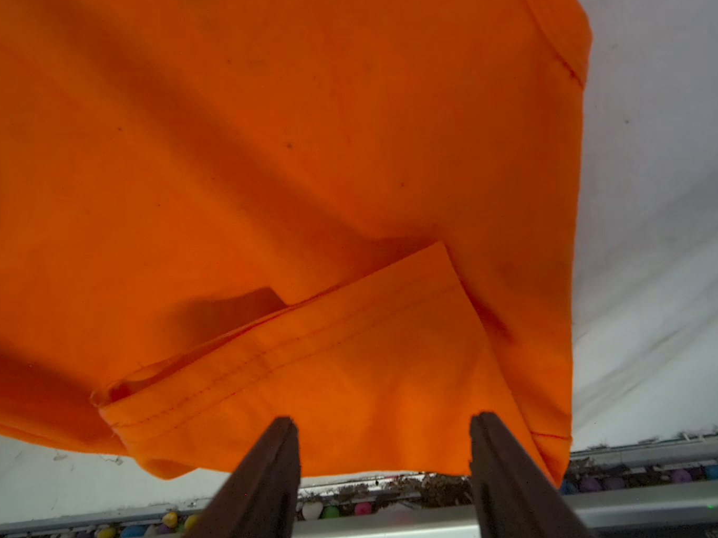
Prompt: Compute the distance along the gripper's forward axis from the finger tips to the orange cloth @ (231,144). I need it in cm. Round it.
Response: The orange cloth @ (231,144) is 8 cm ahead.

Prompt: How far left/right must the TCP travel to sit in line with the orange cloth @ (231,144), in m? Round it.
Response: 0.06 m left, more or less.

